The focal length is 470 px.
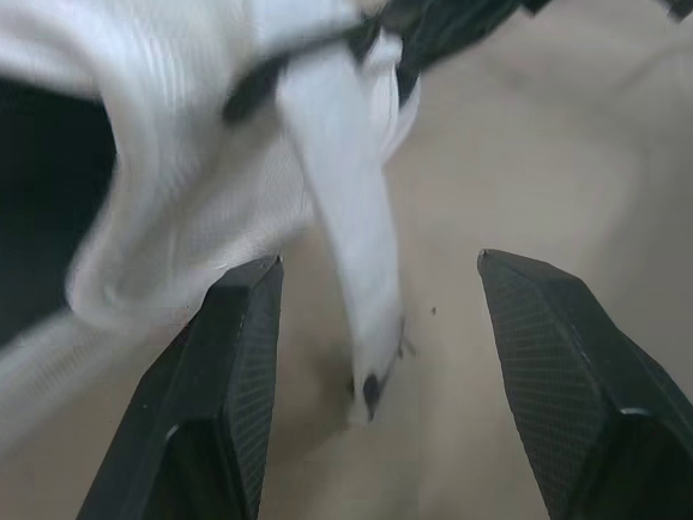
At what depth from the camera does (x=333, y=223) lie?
8.0 centimetres

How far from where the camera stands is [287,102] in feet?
0.228

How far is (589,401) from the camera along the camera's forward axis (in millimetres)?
62

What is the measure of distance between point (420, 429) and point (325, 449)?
24 mm

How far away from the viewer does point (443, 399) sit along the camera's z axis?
124mm

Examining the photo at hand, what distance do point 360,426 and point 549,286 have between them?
62 millimetres

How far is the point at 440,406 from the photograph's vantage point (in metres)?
0.123

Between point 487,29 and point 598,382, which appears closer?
point 598,382

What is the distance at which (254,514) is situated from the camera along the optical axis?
72mm

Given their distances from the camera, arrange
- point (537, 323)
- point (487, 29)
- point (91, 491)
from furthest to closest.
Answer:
point (487, 29) > point (537, 323) > point (91, 491)

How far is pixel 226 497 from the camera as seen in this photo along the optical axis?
0.065 m

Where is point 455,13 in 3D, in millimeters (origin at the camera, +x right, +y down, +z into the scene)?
(36, -83, 156)

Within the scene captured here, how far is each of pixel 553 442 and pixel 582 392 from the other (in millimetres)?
13

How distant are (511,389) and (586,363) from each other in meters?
0.029

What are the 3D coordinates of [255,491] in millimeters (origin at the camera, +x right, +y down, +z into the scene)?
(-14, 35, 72)

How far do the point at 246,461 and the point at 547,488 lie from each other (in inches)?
1.83

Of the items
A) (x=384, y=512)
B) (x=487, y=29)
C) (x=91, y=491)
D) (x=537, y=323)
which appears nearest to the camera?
(x=91, y=491)

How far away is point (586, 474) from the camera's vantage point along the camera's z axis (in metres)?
0.064

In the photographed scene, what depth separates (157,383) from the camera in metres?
0.064

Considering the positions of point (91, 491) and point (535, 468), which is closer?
point (91, 491)

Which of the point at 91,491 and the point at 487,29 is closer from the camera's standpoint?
the point at 91,491

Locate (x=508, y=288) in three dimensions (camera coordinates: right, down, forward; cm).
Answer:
(3.1, 0.5, 8.9)
